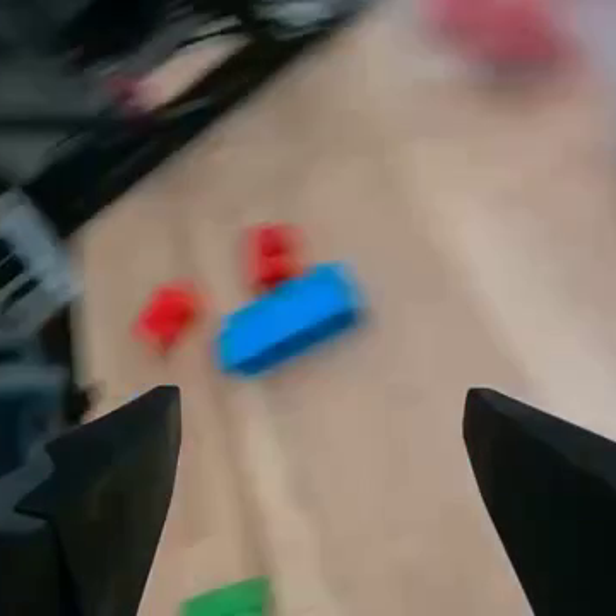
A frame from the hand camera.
Q1. What's the sideways correction so the jaws line up with the green block located at (247, 591)? Use centimeters. Tell me briefly.
A1. Just about 3.7 centimetres left.

Q2. Check the distance from my fingertips to the blue block located at (307, 310). Use centimeters. Answer in a sentence.
A2. It's 35.5 centimetres.

Q3. Looking down the gripper's axis, how far ahead of the tips is the green block located at (247, 591)? Use centimeters. Tell me briefly.
A3. About 23.0 centimetres, forward only.

